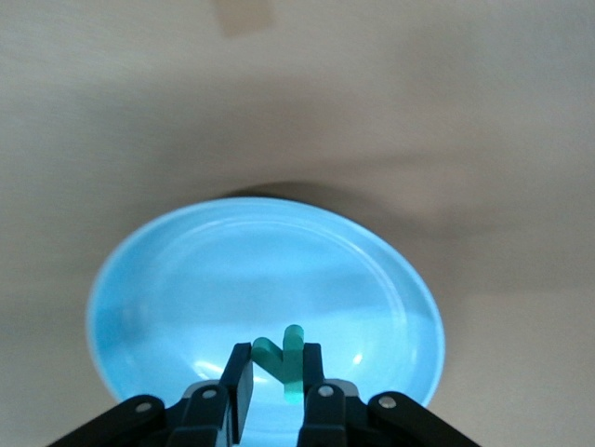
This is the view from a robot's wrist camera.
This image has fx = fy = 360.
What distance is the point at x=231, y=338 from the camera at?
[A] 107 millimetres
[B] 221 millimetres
[B] 221 millimetres
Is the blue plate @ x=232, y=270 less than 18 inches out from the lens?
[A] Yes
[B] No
[A] Yes
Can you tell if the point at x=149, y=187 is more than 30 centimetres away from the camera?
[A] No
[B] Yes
[A] No
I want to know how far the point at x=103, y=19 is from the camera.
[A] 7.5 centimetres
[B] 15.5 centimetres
[B] 15.5 centimetres
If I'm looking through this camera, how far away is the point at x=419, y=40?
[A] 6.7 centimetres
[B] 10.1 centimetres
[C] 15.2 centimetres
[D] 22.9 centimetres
[C] 15.2 centimetres
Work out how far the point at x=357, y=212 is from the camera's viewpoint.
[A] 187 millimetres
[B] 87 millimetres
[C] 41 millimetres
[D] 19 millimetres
[A] 187 millimetres
